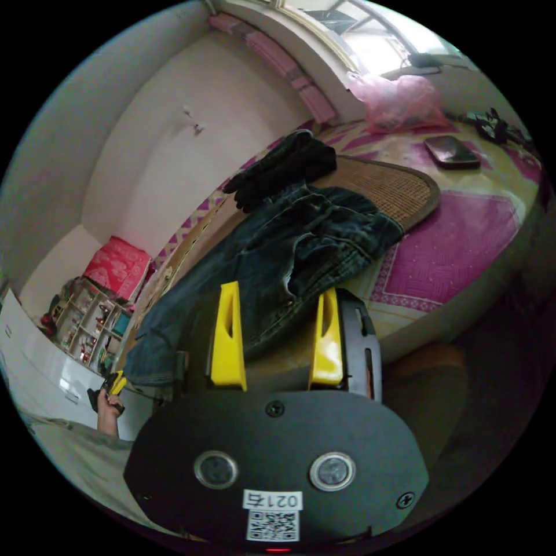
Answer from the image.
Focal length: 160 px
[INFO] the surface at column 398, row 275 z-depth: 15.9 centimeters
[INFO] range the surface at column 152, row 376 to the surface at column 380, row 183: 74.3 centimeters
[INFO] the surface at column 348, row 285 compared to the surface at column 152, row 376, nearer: the surface at column 348, row 285
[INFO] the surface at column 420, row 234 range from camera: 16.1 centimeters
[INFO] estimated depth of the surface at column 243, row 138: 143.2 centimeters
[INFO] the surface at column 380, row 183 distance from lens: 24.8 centimeters
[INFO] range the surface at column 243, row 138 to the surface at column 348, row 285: 212.1 centimeters
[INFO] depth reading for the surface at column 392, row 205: 20.2 centimeters
